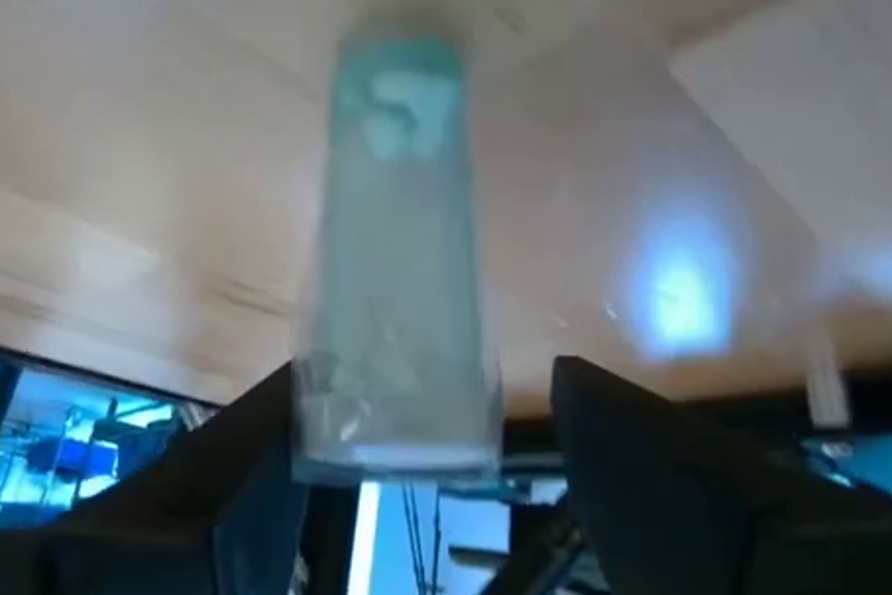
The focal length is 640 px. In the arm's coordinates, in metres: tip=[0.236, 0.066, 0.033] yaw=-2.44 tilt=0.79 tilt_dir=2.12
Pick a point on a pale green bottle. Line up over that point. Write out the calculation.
Pale green bottle: pixel (397, 242)
Going straight down, the gripper lands at: (471, 163)
Gap right in the image ~ -0.011 m
Gap up in the image ~ 0.024 m, ignoring height (the point only appears below the landing spot because of the viewpoint)
Image right, in the arm's axes = (cos(yaw), sin(yaw)) = (cos(-2.44), sin(-2.44)) = (-0.764, -0.645)
Image up, in the arm's axes = (-sin(yaw), cos(yaw)) = (0.645, -0.764)
Move = gap right * image right + gap up * image up = -0.011 * (-0.764, -0.645) + 0.024 * (0.645, -0.764) = (0.024, -0.011) m
New position = tip + move = (0.236, 0.066) + (0.024, -0.011) = (0.260, 0.055) m
Length of the move = sqrt(0.024**2 + (-0.011)**2) = 0.026 m
Lined up before moving (within 0.02 m)? 0.026 >= 0.02, so no
